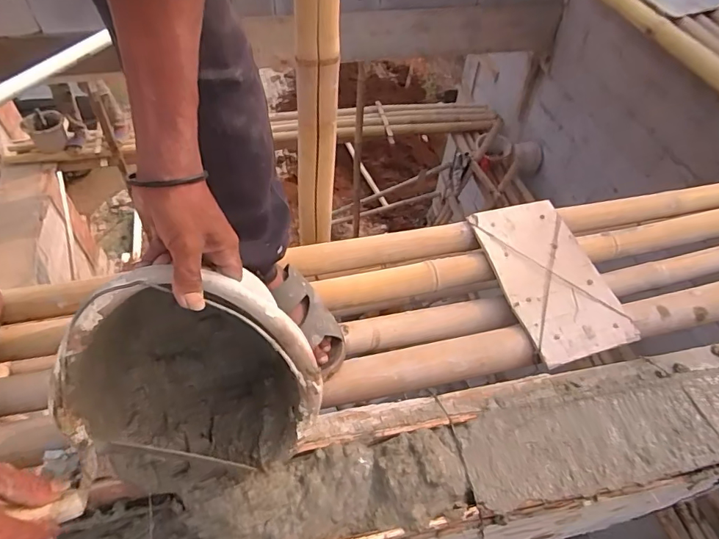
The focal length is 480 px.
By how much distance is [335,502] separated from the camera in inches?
20.37

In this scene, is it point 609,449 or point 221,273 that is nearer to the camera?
point 221,273

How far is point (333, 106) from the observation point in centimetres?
75.7

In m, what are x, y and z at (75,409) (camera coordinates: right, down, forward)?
(-0.275, 0.135, 0.463)

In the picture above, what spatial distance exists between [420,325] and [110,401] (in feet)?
1.521

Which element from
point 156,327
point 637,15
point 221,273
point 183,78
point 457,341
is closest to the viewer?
point 183,78

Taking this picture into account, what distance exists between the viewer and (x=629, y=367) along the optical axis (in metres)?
0.672

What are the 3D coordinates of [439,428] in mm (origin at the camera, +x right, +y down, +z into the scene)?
(98, 194, 580)

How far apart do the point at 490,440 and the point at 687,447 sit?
23.9cm

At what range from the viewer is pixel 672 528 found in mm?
2139

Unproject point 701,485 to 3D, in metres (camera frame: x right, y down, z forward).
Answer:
(0.434, 0.274, 0.601)

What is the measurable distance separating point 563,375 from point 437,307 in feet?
0.735

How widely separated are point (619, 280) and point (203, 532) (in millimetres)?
797

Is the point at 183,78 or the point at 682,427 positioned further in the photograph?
the point at 682,427

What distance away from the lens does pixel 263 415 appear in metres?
0.538

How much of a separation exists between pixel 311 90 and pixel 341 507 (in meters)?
0.574

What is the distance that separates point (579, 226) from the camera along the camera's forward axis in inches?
42.71

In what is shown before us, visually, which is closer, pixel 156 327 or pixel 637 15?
pixel 156 327

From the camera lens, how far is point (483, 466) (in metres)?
0.549

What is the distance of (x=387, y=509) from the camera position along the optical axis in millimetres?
516

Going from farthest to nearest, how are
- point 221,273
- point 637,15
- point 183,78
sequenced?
point 637,15, point 221,273, point 183,78

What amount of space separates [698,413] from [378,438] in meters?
0.412

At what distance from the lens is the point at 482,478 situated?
541mm
